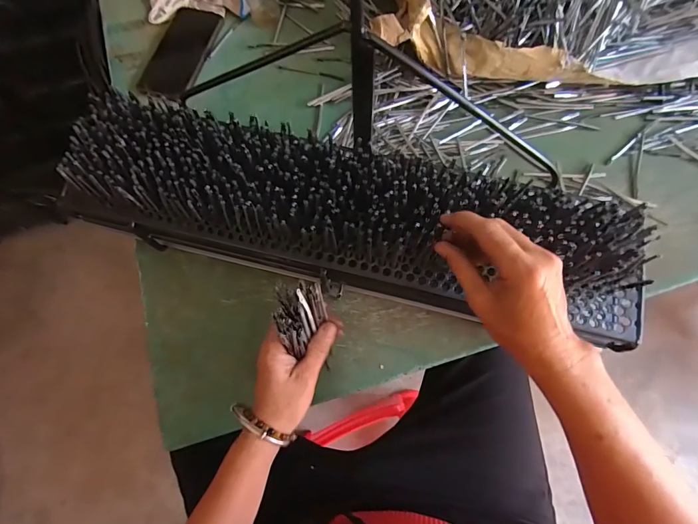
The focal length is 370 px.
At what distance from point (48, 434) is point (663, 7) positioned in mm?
1543

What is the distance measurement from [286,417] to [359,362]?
0.117 meters

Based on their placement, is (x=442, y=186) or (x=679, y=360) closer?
(x=442, y=186)

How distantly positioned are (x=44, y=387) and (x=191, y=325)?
0.885 metres

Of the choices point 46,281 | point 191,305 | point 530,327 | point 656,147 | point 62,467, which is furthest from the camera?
point 46,281

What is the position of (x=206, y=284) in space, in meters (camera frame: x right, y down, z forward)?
(-0.175, 0.028, 0.456)

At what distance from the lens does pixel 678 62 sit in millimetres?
510

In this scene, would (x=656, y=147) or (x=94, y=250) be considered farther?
(x=94, y=250)

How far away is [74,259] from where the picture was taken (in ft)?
3.699

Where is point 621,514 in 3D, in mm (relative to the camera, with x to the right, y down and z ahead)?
(191, 177, 261)

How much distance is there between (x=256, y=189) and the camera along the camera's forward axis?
14.13 inches

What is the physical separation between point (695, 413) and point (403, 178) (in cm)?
118.0

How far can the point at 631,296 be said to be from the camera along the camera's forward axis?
0.357 m

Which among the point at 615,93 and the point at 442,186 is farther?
the point at 615,93

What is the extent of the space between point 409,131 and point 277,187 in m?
0.240

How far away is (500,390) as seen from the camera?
48.5 cm

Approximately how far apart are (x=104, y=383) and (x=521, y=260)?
114.6 cm

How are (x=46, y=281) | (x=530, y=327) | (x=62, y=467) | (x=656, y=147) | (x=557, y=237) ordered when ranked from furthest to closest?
(x=46, y=281) → (x=62, y=467) → (x=656, y=147) → (x=557, y=237) → (x=530, y=327)

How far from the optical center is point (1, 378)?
1.019 meters

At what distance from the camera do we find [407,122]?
51.3 centimetres

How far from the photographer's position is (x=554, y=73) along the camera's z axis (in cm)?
48.9

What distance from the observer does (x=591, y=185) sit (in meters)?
0.484

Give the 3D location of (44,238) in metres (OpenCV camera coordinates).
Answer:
(-0.913, -0.071, 1.118)
